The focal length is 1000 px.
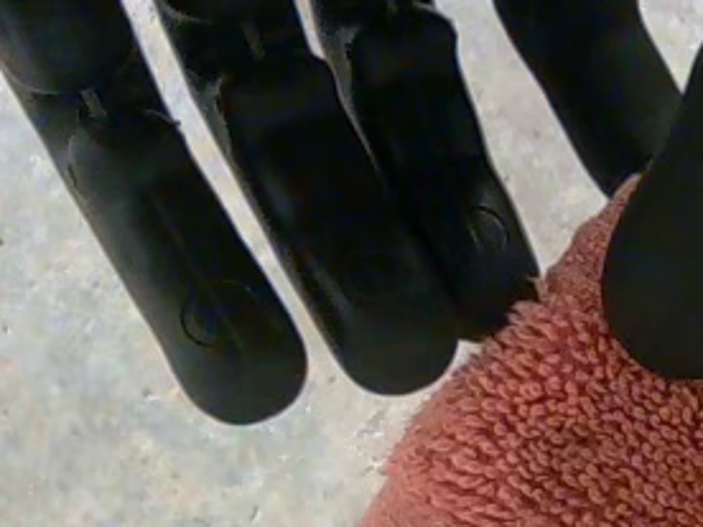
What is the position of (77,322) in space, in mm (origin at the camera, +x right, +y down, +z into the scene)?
(-164, 38, 639)

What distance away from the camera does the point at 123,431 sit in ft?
2.083

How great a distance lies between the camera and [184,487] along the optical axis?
63.5 cm

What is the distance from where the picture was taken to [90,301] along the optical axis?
0.642 metres

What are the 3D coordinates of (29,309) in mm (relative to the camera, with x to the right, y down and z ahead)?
(-191, 30, 638)

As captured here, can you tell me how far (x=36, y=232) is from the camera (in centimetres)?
64.3

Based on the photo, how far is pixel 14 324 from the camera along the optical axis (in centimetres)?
63.6

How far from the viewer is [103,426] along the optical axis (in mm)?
634

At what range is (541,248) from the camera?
0.677m

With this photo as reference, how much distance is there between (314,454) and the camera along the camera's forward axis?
2.115 ft

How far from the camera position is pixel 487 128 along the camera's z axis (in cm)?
67.9
